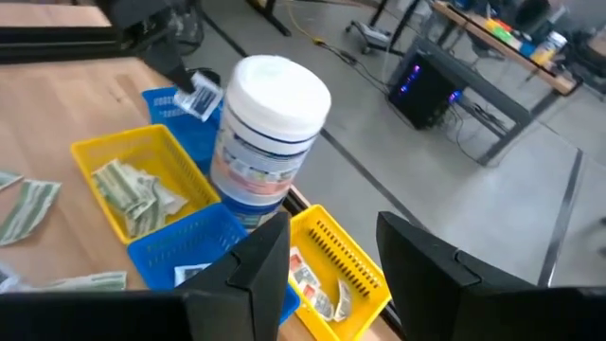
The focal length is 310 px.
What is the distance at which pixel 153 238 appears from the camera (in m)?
0.31

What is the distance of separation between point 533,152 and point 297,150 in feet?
12.67

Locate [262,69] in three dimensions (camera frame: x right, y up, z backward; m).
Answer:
(-0.047, 0.103, -0.312)

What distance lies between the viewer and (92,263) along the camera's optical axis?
326 mm

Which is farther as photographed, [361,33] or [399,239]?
[361,33]

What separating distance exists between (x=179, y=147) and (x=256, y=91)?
6.83 inches

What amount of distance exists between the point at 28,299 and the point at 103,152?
415 mm

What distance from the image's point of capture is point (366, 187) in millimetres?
1918

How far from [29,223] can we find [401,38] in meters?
3.93

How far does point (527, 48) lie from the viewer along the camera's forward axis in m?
2.34

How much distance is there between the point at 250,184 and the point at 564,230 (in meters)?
3.05

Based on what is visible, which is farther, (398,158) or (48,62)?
(398,158)

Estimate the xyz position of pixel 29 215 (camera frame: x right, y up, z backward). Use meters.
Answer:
(-0.305, -0.049, -0.330)

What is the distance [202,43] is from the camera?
2.28 meters

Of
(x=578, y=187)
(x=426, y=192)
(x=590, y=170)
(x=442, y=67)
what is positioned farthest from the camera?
(x=590, y=170)

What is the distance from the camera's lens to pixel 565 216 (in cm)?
262.2

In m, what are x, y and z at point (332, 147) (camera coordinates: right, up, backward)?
(0.159, 0.153, -2.053)

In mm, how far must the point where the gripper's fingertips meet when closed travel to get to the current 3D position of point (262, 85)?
218

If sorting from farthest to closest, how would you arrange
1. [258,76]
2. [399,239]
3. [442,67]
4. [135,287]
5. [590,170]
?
[590,170] → [442,67] → [135,287] → [258,76] → [399,239]

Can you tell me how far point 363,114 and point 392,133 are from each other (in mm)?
284

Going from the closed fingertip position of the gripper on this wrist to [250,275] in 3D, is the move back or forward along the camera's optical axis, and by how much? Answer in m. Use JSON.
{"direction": "back", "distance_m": 0.047}

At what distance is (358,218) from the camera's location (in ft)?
5.60

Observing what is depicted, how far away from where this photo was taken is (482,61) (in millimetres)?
3064

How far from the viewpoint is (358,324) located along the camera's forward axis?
0.35 m

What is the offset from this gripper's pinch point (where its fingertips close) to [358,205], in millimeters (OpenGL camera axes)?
(277, -184, -1674)

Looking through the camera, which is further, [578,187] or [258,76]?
[578,187]

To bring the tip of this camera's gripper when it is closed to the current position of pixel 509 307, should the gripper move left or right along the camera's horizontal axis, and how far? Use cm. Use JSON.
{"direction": "right", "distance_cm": 2.0}
